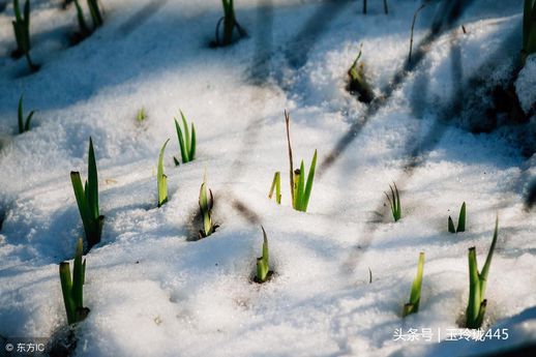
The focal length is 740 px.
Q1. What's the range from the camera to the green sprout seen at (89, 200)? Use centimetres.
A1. 68.1 cm or so.

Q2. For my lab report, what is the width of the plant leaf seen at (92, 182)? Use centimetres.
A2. I'd estimate 1.0 cm.

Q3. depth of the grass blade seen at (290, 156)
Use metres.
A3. About 0.680 m from the camera.

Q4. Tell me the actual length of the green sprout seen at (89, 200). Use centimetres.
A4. Looks like 10.0 cm.

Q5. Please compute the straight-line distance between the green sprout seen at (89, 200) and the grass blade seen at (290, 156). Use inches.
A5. About 7.4 in.

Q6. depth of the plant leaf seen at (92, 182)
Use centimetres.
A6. Around 67.0 cm.

